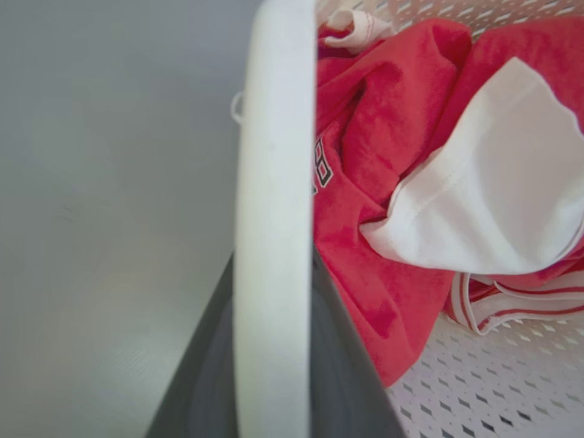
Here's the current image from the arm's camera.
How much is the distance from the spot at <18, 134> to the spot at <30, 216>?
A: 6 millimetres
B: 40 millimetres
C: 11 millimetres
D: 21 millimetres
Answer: B
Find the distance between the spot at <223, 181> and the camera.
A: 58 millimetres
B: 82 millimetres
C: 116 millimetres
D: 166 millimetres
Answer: D
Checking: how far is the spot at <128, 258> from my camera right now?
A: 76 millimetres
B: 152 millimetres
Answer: B
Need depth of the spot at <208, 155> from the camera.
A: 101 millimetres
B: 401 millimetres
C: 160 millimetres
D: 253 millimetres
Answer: C
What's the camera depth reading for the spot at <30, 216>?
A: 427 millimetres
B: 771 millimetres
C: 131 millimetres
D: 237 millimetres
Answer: C
